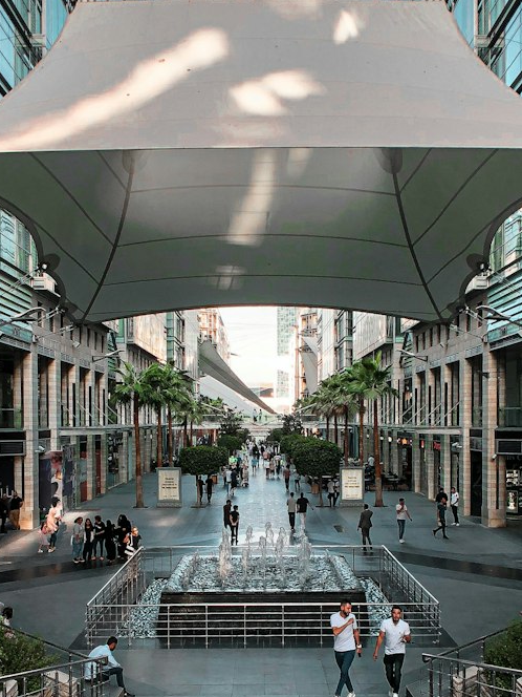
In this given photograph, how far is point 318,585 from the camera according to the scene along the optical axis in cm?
1614

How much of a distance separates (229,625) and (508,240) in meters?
19.5

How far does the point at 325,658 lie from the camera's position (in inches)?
505

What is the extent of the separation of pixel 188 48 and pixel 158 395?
40.9 meters

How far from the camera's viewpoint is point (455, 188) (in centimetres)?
1284

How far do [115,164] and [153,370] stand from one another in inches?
1461

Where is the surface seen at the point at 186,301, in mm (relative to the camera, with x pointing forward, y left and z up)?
(19459, 1884, 1099)

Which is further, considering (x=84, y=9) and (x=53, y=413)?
(x=53, y=413)

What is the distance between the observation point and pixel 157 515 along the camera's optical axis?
32.6m

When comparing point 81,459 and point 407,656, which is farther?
point 81,459

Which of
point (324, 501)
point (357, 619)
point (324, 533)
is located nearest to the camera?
point (357, 619)

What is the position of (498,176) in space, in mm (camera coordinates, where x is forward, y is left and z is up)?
(12062, -3619, 2553)

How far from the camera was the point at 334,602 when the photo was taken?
14742 mm

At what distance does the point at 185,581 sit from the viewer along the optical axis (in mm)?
16752

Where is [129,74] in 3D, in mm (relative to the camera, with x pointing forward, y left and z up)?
(12001, 1965, 4021)

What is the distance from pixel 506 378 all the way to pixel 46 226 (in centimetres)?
2437

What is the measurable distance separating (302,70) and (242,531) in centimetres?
1832

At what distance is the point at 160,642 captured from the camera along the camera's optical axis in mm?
14122

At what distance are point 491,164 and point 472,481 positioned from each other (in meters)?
24.2

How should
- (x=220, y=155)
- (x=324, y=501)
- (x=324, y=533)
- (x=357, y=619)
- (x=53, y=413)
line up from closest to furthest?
(x=220, y=155), (x=357, y=619), (x=324, y=533), (x=53, y=413), (x=324, y=501)

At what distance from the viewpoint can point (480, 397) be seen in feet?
109

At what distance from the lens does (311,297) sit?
64.3ft

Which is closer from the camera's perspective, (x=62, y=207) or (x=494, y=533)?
(x=62, y=207)
